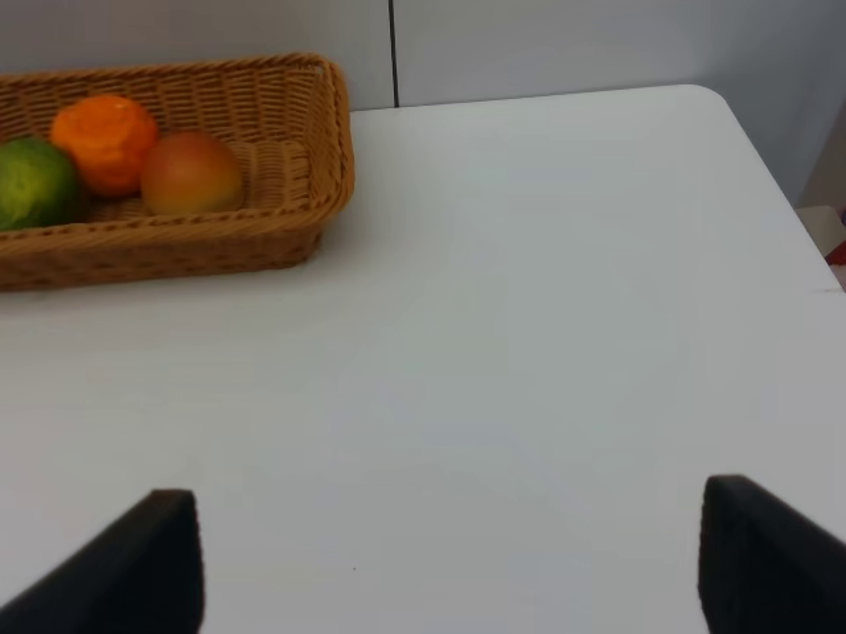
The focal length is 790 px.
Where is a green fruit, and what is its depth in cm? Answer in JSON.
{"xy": [33, 185], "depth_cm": 51.6}
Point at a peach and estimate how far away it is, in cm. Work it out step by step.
Pixel: (192, 173)
Edges: (142, 173), (242, 173)
Span in pixels = 242 − 142 = 100 px
Physical span ≈ 6.6 cm
Distance from the camera = focal length × physical span / span in pixels = 790 × 6.6 / 100 = 52.1 cm
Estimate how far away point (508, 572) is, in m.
0.398
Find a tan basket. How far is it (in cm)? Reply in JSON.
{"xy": [200, 238], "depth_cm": 48.6}
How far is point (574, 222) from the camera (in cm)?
58.0
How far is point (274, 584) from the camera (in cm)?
39.7
